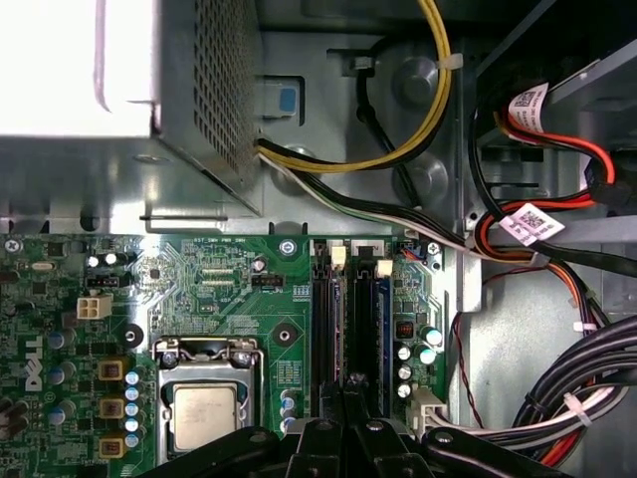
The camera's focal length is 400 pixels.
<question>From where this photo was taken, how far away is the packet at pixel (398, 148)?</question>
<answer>not in this picture</answer>
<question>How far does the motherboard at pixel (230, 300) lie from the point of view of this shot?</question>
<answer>about 194 millimeters</answer>
